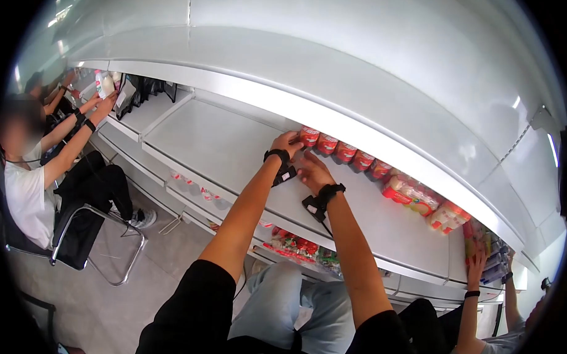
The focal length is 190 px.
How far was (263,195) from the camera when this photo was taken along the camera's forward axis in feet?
1.300

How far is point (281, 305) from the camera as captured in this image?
481 millimetres

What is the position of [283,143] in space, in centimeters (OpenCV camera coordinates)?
(0.1, -9.5, 53.1)

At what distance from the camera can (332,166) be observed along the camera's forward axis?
61.1 centimetres

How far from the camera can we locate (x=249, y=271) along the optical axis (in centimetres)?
103.4

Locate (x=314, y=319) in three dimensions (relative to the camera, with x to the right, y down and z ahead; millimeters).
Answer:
(111, 514, 535)

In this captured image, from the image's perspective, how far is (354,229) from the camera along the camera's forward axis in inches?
14.37

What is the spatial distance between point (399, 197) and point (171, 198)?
115.9 cm

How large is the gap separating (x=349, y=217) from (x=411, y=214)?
335 millimetres

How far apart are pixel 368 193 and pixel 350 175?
85mm

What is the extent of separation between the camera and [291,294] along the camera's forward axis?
51.1 cm

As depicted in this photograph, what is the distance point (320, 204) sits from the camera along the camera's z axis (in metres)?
0.459

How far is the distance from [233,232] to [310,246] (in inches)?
15.22

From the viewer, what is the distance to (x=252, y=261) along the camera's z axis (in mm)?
1052

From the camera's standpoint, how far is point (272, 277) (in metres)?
0.546

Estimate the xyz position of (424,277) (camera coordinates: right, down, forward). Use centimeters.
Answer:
(44.4, 32.1, 41.3)

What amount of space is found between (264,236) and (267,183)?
0.382 m
